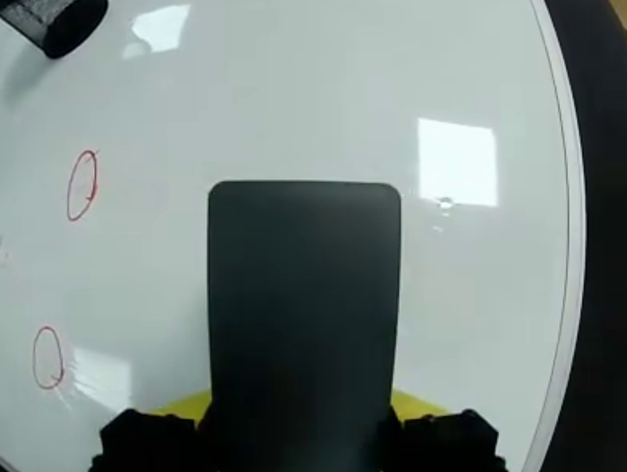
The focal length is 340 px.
In this image, which is closer: the spot at 140,339 or the eraser at 302,345?
Closer: the eraser at 302,345

For the spot at 162,381 and the spot at 379,423, whose distance to the camera is larger?
The spot at 162,381 sits farther back.

What's the depth of the spot at 225,387 in this frame? A rough figure will do.
8 cm or so.

How far from the camera would you say the spot at 560,220 is? A rough figure will do.
Roughly 18 cm from the viewpoint.

The spot at 236,403 — depth? A rough figure will do.
About 8 cm.

